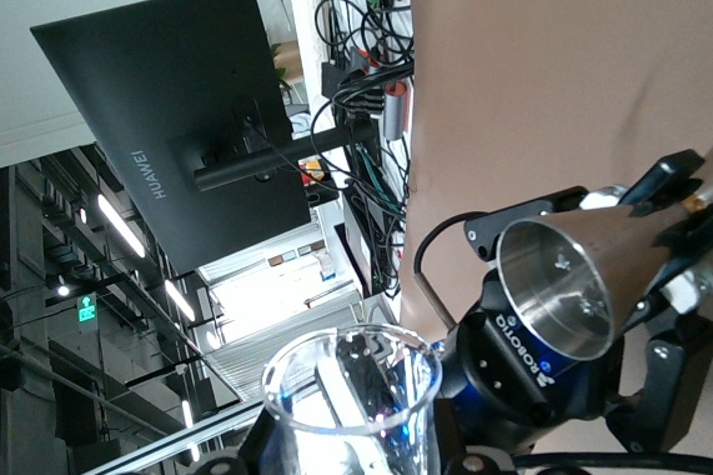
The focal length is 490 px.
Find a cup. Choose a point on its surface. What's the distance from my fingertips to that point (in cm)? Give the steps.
Where the fingertips would meet: at (360, 419), depth: about 16.4 cm
Cup: at (349, 391), depth: about 16.3 cm
Ahead = object depth - fingertip depth = 16.3 - 16.4 = -0.1 cm
Right of the fingertips: about -0.4 cm
Down from the fingertips: about -1.0 cm
Total distance = sqrt(ahead^2 + right^2 + down^2) = sqrt((-0.1)^2 + (-0.4)^2 + (-1.0)^2) = 1.1 cm
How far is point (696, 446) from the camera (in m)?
0.363
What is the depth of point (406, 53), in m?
0.588
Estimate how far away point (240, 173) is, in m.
0.854
